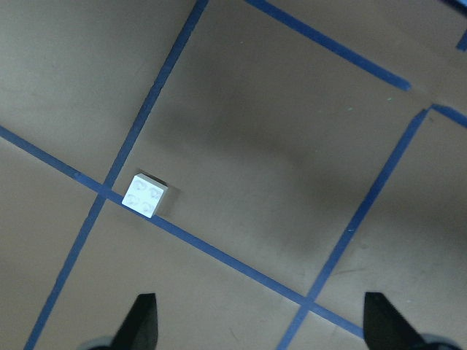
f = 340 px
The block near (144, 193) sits 0.337 metres from the camera.
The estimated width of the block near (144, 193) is 0.034 metres.
